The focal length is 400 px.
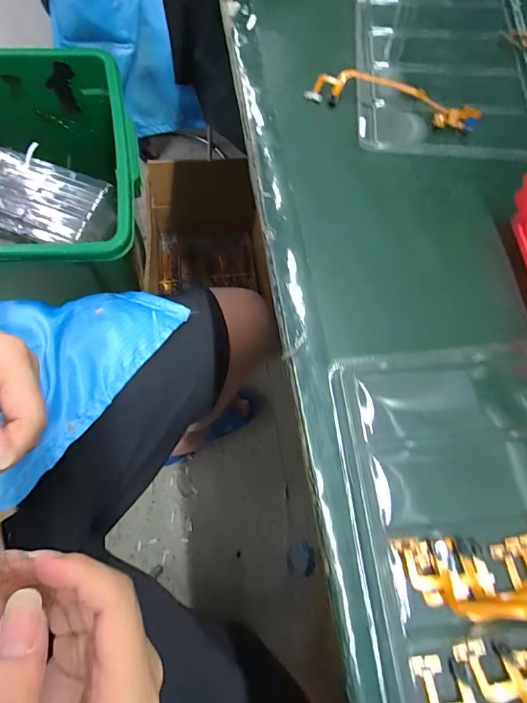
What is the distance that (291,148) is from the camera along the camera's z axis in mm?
295

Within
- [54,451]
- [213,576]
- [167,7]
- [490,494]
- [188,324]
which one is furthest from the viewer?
[213,576]

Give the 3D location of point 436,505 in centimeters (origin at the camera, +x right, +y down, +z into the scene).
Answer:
(8.7, 7.7, 23.0)

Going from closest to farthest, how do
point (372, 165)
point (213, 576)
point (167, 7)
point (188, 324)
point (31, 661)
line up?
point (31, 661) → point (372, 165) → point (188, 324) → point (167, 7) → point (213, 576)

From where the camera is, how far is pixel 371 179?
296 millimetres

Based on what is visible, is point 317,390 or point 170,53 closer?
point 317,390

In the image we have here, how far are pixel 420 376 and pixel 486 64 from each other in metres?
0.285

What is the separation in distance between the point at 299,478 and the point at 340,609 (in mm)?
732

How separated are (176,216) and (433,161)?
71.6cm

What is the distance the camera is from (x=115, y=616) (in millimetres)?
180

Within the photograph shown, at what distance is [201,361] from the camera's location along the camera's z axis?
0.463 m

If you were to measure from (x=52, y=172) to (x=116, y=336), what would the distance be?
0.242m

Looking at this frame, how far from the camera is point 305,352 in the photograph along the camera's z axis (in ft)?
0.810

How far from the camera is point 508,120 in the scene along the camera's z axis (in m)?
0.316

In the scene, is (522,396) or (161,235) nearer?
(522,396)

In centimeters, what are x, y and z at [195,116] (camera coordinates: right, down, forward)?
(-12.5, -42.4, 67.0)

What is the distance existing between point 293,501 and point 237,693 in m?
0.519

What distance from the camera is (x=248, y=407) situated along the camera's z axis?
0.958 meters

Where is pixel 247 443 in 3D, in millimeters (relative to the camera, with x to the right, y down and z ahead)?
(-44, 200, 949)

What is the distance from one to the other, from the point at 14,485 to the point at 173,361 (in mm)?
184

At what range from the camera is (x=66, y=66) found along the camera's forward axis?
473 millimetres

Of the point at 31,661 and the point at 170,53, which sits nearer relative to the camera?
the point at 31,661

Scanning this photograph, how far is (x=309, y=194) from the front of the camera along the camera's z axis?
28.9 centimetres
